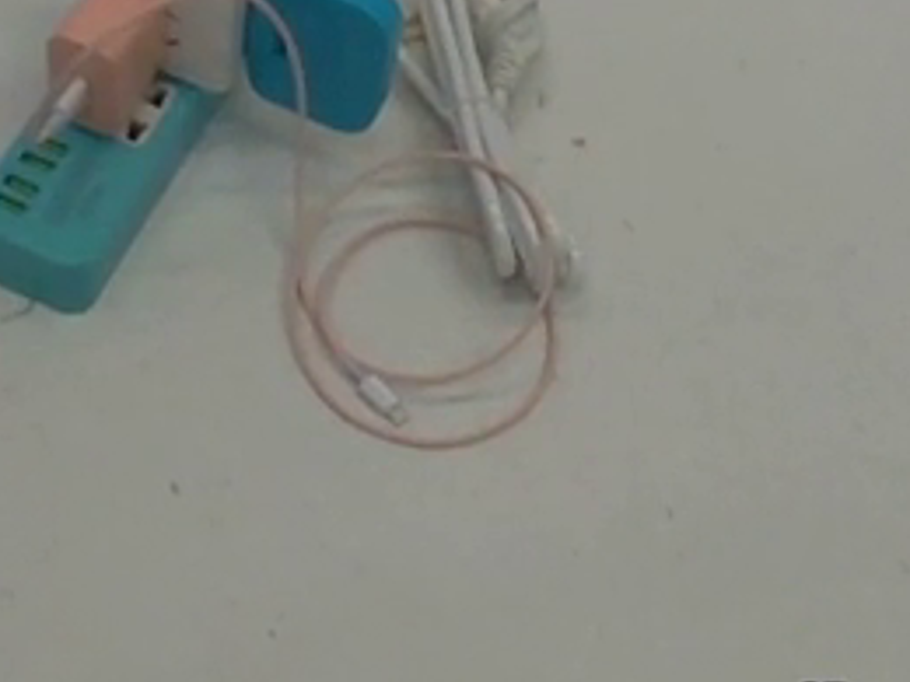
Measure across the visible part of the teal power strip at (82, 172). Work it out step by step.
True size ≈ 4.7 cm
Edges: (37, 144), (149, 215)
Size in the image = sqrt((149 - 37)^2 + (215 - 144)^2) = 133 px
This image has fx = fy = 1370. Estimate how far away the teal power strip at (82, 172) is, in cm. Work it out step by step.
Depth = focal length * true size / size in the image = 1370 * 4.7 / 133 = 48.4 cm
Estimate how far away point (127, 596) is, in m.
0.464
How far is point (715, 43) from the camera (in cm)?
66.1
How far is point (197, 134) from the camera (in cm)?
55.1
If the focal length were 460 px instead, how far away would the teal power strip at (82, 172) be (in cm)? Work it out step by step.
Depth = focal length * true size / size in the image = 460 * 4.7 / 133 = 16.3 cm
